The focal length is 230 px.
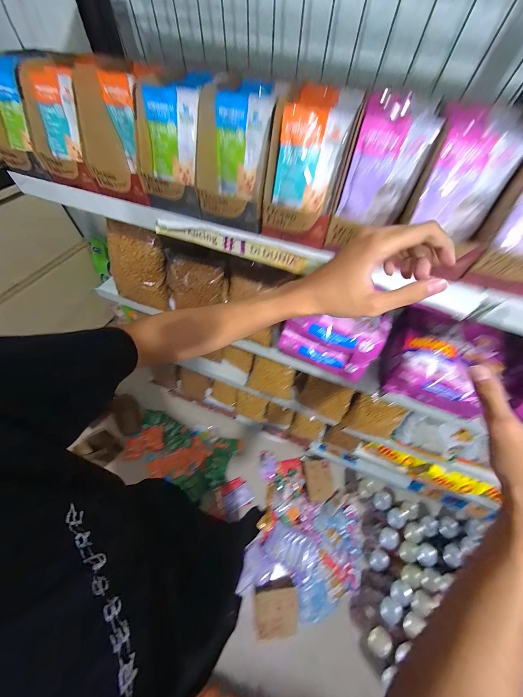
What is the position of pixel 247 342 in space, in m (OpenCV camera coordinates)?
(-0.036, -0.017, 0.609)

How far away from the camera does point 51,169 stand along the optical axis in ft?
1.34

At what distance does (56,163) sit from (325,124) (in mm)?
442

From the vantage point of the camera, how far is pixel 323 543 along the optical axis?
3.391ft

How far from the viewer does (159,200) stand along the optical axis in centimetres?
38.8

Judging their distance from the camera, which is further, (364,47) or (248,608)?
(248,608)

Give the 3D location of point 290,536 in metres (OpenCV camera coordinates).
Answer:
(0.133, 0.855, 1.046)

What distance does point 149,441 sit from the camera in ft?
4.15

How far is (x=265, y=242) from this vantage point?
36.0 cm

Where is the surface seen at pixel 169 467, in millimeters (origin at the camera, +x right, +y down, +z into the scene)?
(-474, 611, 1184)

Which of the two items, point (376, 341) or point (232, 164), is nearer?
point (232, 164)

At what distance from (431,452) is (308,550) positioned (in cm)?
73.1

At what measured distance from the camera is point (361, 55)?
1.636 feet

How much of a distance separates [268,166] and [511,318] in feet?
1.33

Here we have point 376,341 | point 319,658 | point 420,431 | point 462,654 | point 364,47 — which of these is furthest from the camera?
point 319,658

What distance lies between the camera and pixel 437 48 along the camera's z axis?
448 millimetres

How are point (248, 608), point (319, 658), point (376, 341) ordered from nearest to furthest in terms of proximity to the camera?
point (376, 341), point (319, 658), point (248, 608)

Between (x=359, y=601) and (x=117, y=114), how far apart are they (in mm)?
1660

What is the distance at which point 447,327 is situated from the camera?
502mm

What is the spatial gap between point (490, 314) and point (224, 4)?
2.539 ft

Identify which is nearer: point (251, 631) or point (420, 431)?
point (420, 431)

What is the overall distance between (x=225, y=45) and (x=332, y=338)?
72.0 cm

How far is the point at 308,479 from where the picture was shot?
1.15 metres
